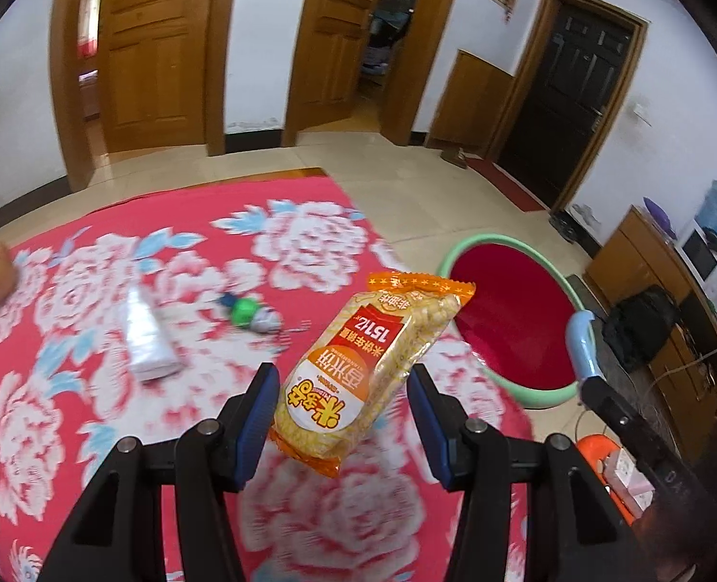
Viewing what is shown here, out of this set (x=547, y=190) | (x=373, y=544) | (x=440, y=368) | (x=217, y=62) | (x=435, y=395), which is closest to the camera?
(x=435, y=395)

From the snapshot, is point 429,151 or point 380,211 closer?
point 380,211

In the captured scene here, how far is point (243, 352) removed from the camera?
19.3 centimetres

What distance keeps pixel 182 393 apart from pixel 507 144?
2988 mm

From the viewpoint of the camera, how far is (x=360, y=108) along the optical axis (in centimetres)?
254.7

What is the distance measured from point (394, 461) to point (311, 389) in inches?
4.08

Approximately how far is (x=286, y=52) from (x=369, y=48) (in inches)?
115.47

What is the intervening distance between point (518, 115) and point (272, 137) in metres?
2.161

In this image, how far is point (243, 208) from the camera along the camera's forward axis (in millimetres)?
296

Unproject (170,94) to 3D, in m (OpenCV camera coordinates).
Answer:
(-1.091, -1.171, 1.175)

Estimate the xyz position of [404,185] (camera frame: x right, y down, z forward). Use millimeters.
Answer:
(263, -600, 1593)

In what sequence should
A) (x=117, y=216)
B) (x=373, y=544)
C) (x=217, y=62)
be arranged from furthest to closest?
(x=217, y=62) > (x=117, y=216) > (x=373, y=544)

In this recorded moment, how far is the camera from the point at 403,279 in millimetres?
129

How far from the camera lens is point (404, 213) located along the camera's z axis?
1.388 metres

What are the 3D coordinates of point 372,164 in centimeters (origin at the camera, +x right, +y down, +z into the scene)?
(9.3, -77.6, 169.2)

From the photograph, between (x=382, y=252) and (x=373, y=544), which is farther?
(x=382, y=252)

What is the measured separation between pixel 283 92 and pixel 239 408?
1.741 metres

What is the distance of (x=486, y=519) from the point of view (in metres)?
0.043

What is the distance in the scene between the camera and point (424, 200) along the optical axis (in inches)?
60.23

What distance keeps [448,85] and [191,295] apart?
2286 millimetres

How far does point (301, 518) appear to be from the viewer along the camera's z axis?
130 mm

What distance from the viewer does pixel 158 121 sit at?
4.198 feet

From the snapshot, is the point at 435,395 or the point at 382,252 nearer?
the point at 435,395
